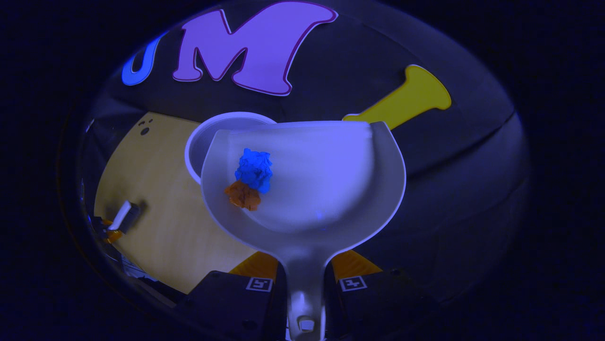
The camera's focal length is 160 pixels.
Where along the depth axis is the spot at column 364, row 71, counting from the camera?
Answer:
Approx. 18.9 centimeters
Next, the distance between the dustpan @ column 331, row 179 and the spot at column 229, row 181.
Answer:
Approx. 12.4 centimeters
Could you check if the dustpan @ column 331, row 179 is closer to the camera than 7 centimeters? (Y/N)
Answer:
N
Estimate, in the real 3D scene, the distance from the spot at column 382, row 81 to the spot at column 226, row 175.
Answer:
Approx. 30.9 centimeters
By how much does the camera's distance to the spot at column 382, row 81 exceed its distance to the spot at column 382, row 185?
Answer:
Approx. 4.5 centimeters
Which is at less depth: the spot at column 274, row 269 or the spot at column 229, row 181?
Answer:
The spot at column 274, row 269
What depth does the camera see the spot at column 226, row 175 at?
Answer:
Approx. 17.2 centimeters
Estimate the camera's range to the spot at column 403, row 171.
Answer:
Approx. 13.0 centimeters
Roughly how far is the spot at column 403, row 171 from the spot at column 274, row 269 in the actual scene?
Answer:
Approx. 15.3 centimeters
